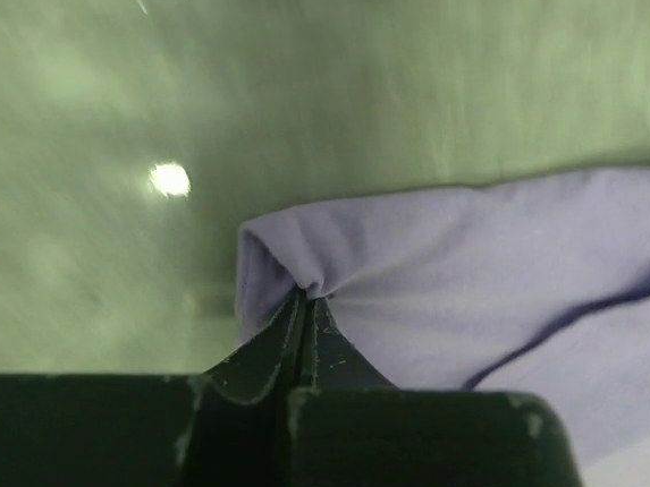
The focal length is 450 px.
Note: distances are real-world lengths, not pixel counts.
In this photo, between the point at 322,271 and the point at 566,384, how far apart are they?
5.37 inches

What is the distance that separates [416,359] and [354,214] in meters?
0.07

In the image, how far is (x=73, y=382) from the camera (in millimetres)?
34

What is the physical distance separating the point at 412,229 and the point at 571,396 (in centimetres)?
13.1

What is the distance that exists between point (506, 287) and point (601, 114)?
0.07 metres

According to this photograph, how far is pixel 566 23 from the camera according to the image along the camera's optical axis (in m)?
0.13

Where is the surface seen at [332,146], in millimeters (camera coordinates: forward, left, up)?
(133, -2, 29)

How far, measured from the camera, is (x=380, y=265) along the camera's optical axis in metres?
0.16

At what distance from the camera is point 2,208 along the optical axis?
127mm

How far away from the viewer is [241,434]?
0.153 ft

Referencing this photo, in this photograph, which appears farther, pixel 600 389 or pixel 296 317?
pixel 600 389

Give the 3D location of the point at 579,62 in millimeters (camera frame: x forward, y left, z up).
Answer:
(132, -76, 54)

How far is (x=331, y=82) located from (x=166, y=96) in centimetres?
4.5

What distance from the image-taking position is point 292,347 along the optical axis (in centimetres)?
9.5

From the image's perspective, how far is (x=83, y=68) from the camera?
11.3 cm

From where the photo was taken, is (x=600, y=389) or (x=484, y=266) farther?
(x=600, y=389)

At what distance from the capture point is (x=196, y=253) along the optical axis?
0.468 feet

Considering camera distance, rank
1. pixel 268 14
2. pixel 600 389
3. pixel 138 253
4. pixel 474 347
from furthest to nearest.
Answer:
1. pixel 600 389
2. pixel 474 347
3. pixel 138 253
4. pixel 268 14

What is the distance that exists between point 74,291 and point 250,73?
3.53 inches

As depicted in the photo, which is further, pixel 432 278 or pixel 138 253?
pixel 432 278

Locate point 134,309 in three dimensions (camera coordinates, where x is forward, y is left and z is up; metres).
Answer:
(0.149, 0.064, -0.022)

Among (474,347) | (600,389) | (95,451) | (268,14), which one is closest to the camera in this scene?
(95,451)

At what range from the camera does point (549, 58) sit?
0.425ft
